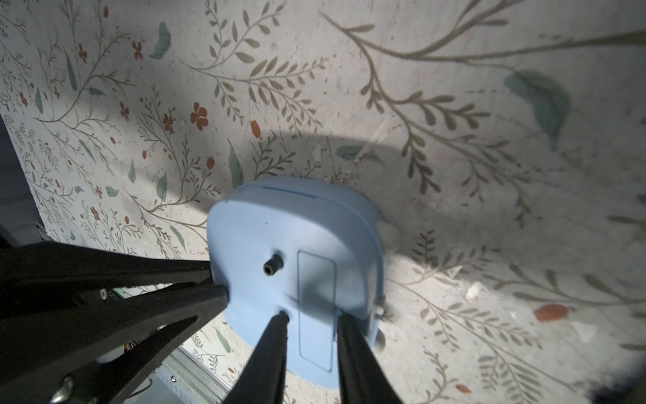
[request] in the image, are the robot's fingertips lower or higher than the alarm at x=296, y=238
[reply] The robot's fingertips are lower in the image.
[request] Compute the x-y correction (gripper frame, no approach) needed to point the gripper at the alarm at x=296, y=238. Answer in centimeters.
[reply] The gripper should go 0.7 centimeters left and 3.3 centimeters up.
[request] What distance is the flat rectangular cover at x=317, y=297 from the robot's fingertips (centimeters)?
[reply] 1.1 centimeters away.
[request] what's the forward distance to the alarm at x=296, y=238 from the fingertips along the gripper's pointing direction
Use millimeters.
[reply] Around 13 millimeters forward.
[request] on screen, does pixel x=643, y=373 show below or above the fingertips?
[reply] In the photo, pixel x=643, y=373 is below the fingertips.
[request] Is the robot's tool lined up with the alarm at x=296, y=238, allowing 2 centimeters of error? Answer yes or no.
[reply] no
